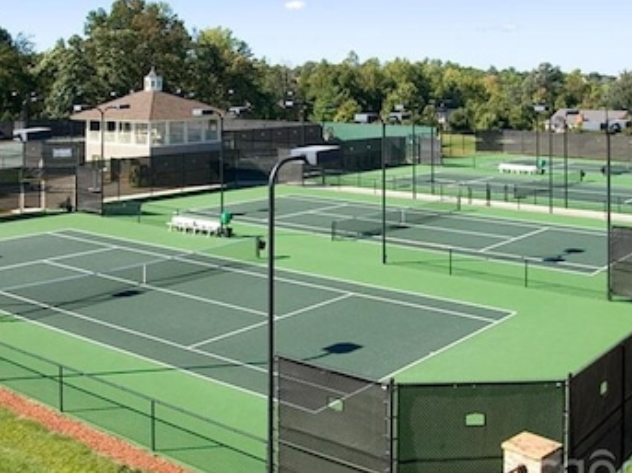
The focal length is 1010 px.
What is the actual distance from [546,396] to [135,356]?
459 inches

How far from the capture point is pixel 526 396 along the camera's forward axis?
15.4 metres

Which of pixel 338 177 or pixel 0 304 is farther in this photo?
pixel 338 177

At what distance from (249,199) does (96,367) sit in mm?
31594

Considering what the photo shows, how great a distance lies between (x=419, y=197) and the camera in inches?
2167

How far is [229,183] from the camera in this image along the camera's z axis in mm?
62875

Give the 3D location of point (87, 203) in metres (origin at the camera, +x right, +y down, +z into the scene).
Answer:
(-11.37, -1.65, 49.87)

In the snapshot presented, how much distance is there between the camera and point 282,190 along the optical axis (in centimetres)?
5880

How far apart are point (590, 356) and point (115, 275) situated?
16.2m

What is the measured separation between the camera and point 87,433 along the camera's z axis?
61.0 ft

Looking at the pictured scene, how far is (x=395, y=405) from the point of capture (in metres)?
16.3

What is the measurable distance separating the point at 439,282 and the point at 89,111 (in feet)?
132

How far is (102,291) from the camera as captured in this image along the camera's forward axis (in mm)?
31130

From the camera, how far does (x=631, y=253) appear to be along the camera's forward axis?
99.5 feet

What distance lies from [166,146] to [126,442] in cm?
4598

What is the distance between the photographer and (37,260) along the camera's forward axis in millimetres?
36823

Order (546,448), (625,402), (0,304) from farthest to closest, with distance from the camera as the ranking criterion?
(0,304), (625,402), (546,448)

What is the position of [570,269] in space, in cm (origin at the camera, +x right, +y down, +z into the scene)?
(876, 115, 3530)

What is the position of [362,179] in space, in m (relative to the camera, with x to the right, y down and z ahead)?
(2.90, -3.61, 64.16)

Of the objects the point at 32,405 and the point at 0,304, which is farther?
the point at 0,304

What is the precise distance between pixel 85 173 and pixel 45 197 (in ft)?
7.85

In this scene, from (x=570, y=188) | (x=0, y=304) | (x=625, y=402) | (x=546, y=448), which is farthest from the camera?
(x=570, y=188)

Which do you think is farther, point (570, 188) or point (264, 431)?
point (570, 188)
